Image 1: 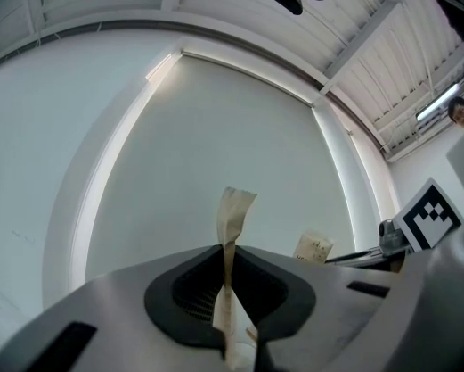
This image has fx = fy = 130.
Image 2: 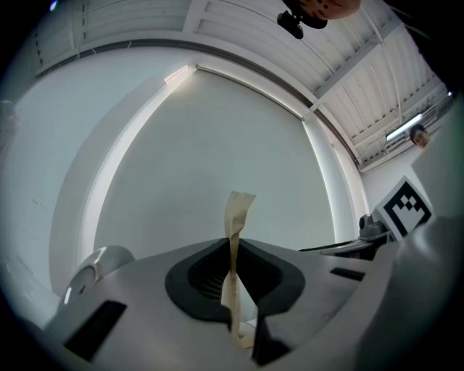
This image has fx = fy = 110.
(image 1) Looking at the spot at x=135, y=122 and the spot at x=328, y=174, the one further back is the spot at x=328, y=174.
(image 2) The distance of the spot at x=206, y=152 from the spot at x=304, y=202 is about six hundred eighty-six millimetres.
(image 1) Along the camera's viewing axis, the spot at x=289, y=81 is one thousand one hundred eighty millimetres out.
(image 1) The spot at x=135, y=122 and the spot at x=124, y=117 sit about sixty-four millimetres from each other.
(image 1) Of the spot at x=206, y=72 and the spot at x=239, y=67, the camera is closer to the spot at x=206, y=72.
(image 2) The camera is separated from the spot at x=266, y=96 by one thousand one hundred thirty-one millimetres.
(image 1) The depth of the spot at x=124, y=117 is four hundred twenty-five millimetres.
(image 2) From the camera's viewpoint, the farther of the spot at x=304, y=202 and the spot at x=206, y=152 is the spot at x=304, y=202.
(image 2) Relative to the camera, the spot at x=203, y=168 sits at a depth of four hundred forty-four millimetres.
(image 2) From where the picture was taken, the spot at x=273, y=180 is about five hundred ninety-seven millimetres away.
